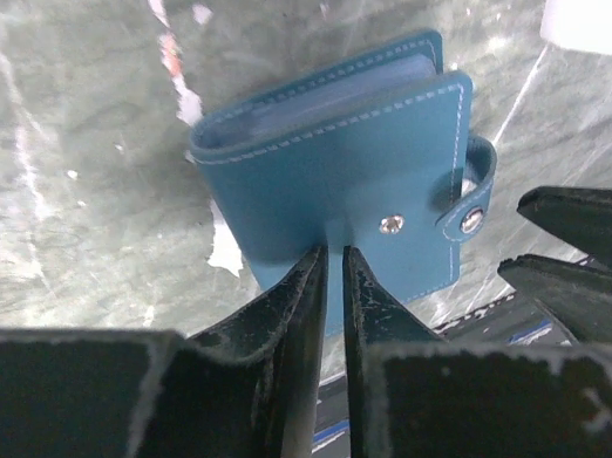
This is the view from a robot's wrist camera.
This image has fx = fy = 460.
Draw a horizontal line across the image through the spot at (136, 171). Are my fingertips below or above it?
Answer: Below.
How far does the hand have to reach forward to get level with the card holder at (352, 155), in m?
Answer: Approx. 0.005 m.
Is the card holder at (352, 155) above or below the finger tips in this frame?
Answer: Above.
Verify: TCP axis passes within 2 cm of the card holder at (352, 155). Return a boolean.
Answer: False
